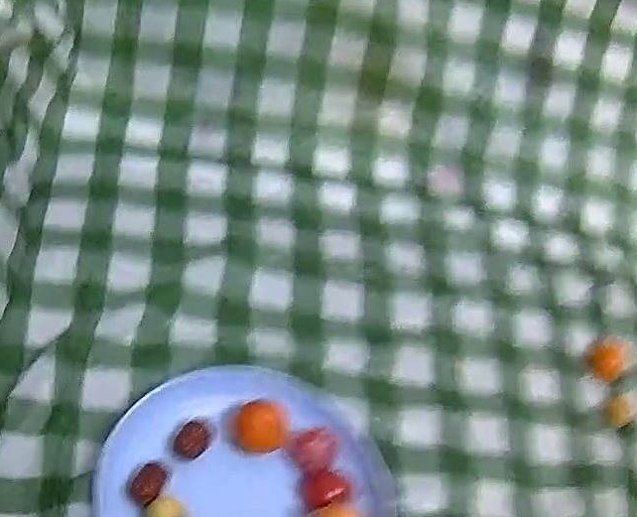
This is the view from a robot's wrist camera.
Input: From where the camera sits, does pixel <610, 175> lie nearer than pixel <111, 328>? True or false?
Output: False.
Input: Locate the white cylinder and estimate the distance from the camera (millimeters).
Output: Not visible.
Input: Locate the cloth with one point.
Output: <420, 98>
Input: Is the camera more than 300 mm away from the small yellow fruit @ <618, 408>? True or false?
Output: True.
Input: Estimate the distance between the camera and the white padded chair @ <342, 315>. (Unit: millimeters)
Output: Can't see any white padded chair.
